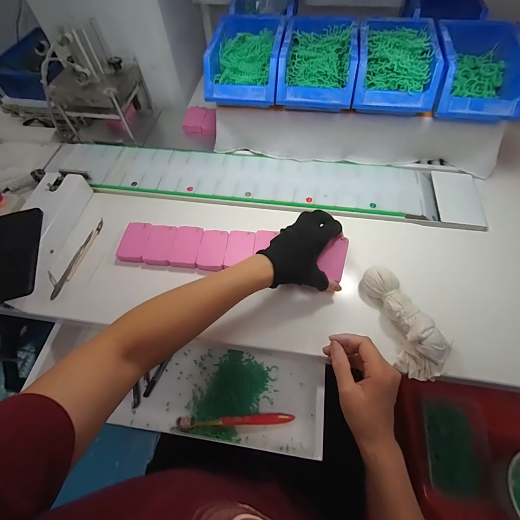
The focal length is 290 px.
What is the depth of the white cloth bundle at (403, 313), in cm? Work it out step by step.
Endpoints: (365, 271), (439, 376)
Real span ~ 17.8 cm
Span in pixels = sqrt((439 - 365)**2 + (376 - 271)**2) = 128 px
Distance from the camera = focal length * real span / span in pixels = 290 * 17.8 / 128 = 40.3 cm
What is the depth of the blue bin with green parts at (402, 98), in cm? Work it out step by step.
Endpoints: (397, 18), (397, 115)
Real span ~ 16.6 cm
Span in pixels = 115 - 18 = 97 px
Distance from the camera = focal length * real span / span in pixels = 290 * 16.6 / 97 = 49.6 cm
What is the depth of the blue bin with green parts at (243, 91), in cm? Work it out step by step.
Endpoints: (245, 14), (245, 106)
Real span ~ 16.6 cm
Span in pixels = 106 - 14 = 92 px
Distance from the camera = focal length * real span / span in pixels = 290 * 16.6 / 92 = 52.3 cm
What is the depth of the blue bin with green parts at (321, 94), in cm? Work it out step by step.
Endpoints: (316, 16), (316, 110)
Real span ~ 16.6 cm
Span in pixels = 110 - 16 = 94 px
Distance from the camera = focal length * real span / span in pixels = 290 * 16.6 / 94 = 51.2 cm
